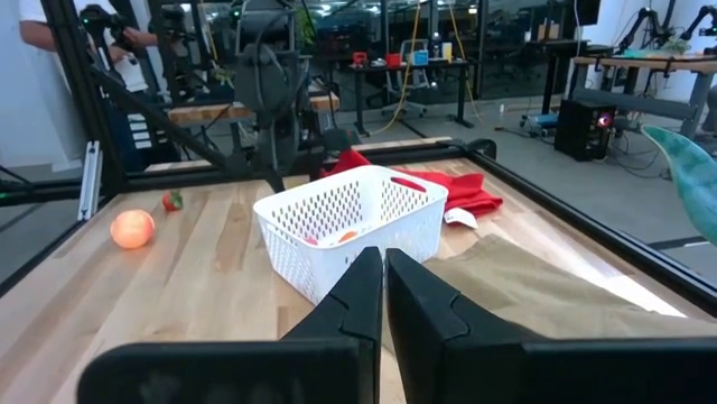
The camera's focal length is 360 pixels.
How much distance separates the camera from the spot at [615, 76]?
Looks like 127.2in.
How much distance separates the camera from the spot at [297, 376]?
Looks like 1.4in.
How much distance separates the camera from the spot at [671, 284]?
Looks like 14.8in.
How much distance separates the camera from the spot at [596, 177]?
Looks like 109.8in.
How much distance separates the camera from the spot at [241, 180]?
Looks like 29.4in.
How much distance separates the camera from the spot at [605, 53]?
Looks like 128.4in.
